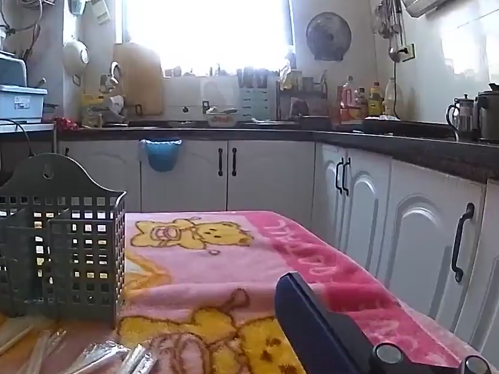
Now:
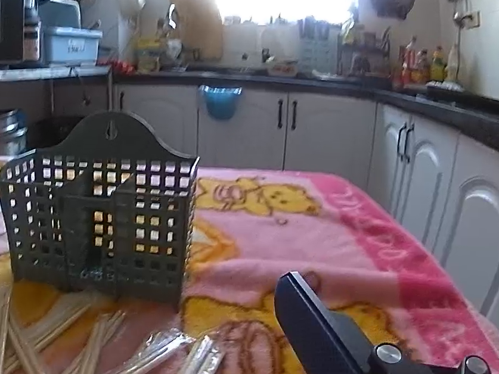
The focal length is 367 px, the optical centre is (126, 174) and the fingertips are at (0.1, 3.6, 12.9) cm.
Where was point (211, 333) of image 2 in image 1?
[144, 343]
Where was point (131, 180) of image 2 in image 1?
[67, 213]
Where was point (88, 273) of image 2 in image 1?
[32, 300]
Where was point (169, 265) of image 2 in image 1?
[103, 286]
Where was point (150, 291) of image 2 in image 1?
[87, 311]
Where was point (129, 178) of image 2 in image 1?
[64, 212]
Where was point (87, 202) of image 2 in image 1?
[28, 231]
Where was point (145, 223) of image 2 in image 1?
[80, 250]
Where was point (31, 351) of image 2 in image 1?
out of view
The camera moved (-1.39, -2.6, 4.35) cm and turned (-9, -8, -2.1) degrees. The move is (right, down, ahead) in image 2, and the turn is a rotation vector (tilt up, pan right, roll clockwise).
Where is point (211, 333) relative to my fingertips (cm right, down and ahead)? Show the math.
Match in image 1: (144, 343)
Lens distortion: noticeable, but triangulation still works here
Without the rotation = (144, 343) rotated by (9, 8, 2.1) degrees = (189, 281)
Disparity in y = 281 - 333 = -52 px
Pixels from centre = 281 - 174 = 107 px
Depth = (focal length × move down - pixels from centre × move ahead) / disparity = (367 × (-2.6) - 107 × 4.35) / (-52) = (-954.2 - 465.45) / (-52) = -1419.65 / (-52) = 27.3 cm
Right of the camera ≈ 6.9 cm
Down from the camera ≈ 13.0 cm
Offset = (right, down, depth) - fingertips = (6.9, 13.0, 27.3) - (0.1, 3.6, 12.9) = (6.8, 9.4, 14.4) cm
If I closed now, would that point be between the fingertips? no
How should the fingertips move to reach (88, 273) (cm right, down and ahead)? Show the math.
Match in image 1: (32, 300)
Lens distortion: too large to triangulate
Depth by eye ≈ 33.3 cm
Right of the camera ≈ -3.5 cm
Down from the camera ≈ 9.2 cm
Offset = (right, down, depth) - fingertips = (-3.5, 9.2, 33.3) - (0.1, 3.6, 12.9) = (-3.6, 5.6, 20.4) cm
If I closed now, would that point be between the fingertips? no
